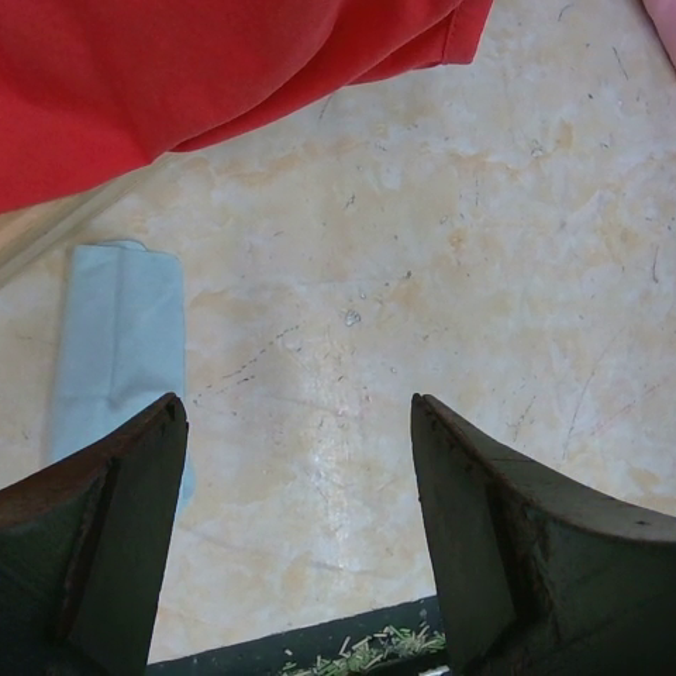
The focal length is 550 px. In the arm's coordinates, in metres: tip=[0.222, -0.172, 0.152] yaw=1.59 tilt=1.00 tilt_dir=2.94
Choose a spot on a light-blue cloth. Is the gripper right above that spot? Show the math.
Light-blue cloth: at (121, 358)
Where the gripper would land: (217, 400)
Offset right in the picture ≈ -0.048 m
Offset up in the picture ≈ 0.021 m
Picture right, in the arm's axes = (cos(yaw), sin(yaw)) = (cos(1.59), sin(1.59)) = (-0.019, 1.000)
Picture up, in the arm's axes = (-sin(yaw), cos(yaw)) = (-1.000, -0.019)
Move = offset right × picture right + offset up × picture up = -0.048 × (-0.019, 1.000) + 0.021 × (-1.000, -0.019) = (-0.020, -0.048) m
Target = tip + move = (0.222, -0.172) + (-0.020, -0.048) = (0.202, -0.220) m
Distance to move = √((-0.020)² + (-0.048)²) = 0.052 m
Lined up (within 0.02 m)? 0.052 ≥ 0.02, so no
